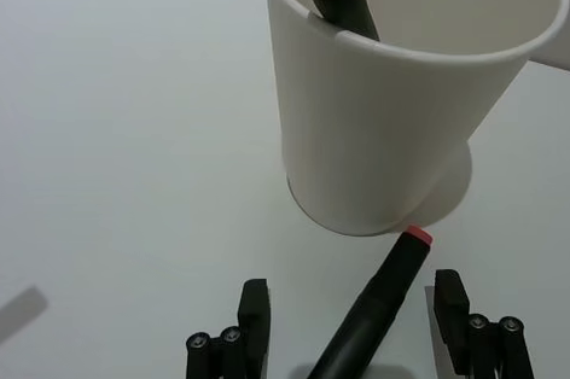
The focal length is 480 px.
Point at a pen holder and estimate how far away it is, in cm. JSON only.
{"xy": [382, 117], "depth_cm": 13.7}
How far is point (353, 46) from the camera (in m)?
0.115
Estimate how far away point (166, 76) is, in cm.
25.8
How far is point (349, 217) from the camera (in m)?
0.204
